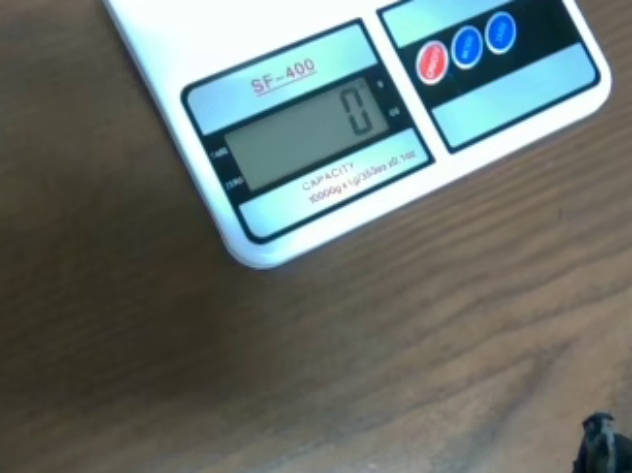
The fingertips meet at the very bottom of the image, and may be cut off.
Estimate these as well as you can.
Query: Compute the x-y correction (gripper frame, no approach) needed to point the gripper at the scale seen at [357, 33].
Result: Right by 2.5cm, then up by 4.3cm
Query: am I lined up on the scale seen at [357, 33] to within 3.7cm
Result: No
